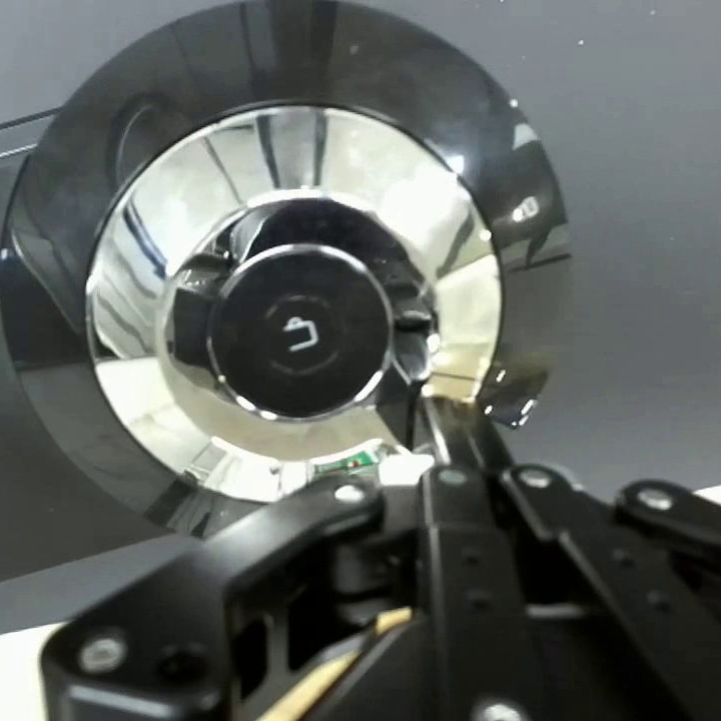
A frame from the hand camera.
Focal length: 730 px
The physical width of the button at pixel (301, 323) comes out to 40 millimeters.
